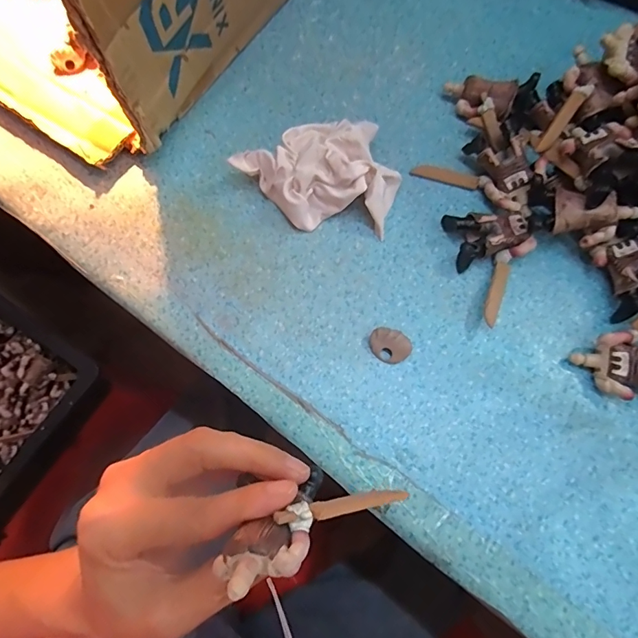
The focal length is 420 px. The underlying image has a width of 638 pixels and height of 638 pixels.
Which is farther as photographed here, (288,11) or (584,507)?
(288,11)

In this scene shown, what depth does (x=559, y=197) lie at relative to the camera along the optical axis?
0.246 m

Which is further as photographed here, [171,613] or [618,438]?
[618,438]

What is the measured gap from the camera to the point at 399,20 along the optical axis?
32.7 centimetres

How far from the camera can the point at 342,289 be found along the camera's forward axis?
0.263m

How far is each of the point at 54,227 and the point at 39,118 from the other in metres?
0.083

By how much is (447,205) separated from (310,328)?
124 millimetres

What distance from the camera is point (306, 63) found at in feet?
1.043

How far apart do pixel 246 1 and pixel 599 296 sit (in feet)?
1.017

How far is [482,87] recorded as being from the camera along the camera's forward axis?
0.935 ft

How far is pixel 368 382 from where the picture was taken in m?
0.246

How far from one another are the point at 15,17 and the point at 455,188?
1.206 ft

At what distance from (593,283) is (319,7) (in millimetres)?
292

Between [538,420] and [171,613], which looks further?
[538,420]

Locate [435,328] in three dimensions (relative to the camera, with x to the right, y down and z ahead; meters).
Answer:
(0.071, 0.006, 0.255)

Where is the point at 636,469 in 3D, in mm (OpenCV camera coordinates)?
(169, 80, 224)

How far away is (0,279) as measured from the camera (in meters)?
0.687

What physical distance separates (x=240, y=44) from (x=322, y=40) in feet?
0.206

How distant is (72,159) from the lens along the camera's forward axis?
0.957 feet

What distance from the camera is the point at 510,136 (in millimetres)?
263

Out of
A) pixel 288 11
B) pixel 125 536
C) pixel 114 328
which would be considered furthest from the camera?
pixel 114 328

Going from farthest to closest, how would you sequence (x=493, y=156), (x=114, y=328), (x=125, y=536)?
(x=114, y=328)
(x=493, y=156)
(x=125, y=536)

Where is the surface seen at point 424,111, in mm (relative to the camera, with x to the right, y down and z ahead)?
(76, -149, 302)
